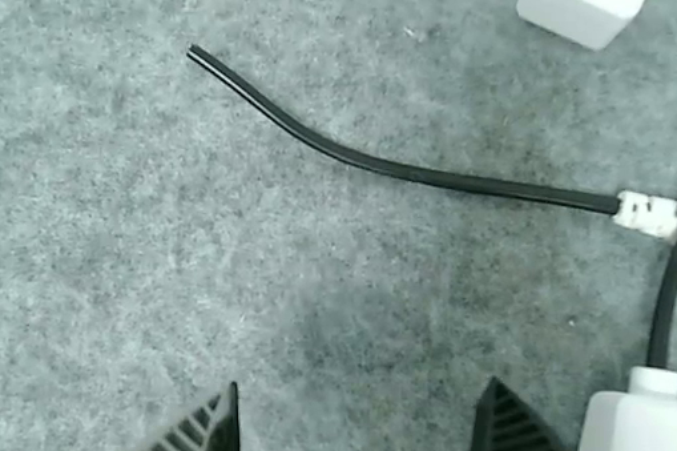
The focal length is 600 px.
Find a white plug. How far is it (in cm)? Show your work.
Pixel: (588, 11)
Endpoints: (519, 14), (636, 14)
Size in pixels = 636 − 519 = 117 px
Physical size ≈ 3.2 cm
Depth = focal length × physical size ÷ size in pixels = 600 × 3.2 ÷ 117 = 16.4 cm
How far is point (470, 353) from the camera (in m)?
0.169
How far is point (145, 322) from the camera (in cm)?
17.0
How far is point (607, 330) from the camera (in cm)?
17.0
